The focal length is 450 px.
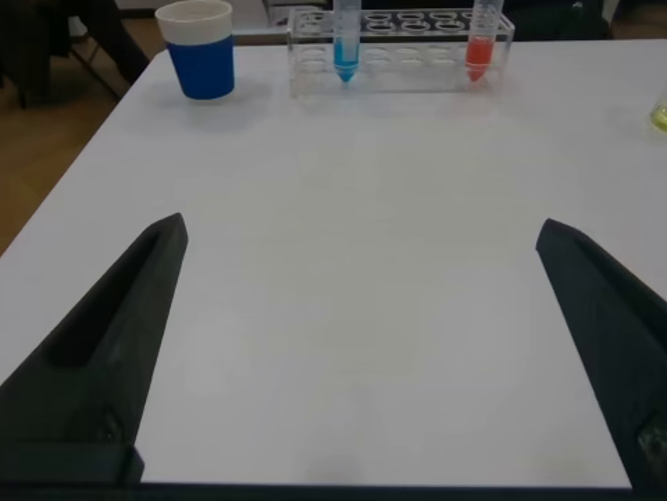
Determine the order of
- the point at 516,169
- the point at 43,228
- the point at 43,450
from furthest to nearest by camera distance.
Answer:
the point at 516,169 > the point at 43,228 > the point at 43,450

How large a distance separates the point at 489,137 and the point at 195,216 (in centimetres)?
29.0

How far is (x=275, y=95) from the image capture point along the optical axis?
0.512m

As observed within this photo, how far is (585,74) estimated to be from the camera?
54.7cm

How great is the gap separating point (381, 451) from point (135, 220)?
0.254 meters

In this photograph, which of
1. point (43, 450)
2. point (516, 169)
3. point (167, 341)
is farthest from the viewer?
point (516, 169)

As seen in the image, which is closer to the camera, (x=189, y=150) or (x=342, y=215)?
(x=342, y=215)

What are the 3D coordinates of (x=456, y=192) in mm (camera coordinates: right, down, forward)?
(103, -48, 377)

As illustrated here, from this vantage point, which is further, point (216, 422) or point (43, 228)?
point (43, 228)

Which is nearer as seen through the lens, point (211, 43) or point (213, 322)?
point (213, 322)

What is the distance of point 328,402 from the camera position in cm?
24.3

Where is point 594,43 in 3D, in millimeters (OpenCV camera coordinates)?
(356, -283, 615)

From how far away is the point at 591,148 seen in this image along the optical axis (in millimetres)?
428

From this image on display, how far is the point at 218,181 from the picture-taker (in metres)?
0.390

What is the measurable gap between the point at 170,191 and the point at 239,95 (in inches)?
7.32

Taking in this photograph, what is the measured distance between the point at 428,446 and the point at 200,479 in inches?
4.45

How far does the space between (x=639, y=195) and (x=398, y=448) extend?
30.2cm

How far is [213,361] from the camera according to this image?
0.858 ft

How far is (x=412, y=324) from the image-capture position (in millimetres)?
280

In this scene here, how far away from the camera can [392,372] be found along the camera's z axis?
0.841 ft

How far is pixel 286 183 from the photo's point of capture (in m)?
0.388

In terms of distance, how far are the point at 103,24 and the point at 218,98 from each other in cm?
166.5

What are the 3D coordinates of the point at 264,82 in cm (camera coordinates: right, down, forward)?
(-8.3, -20.1, 53.4)
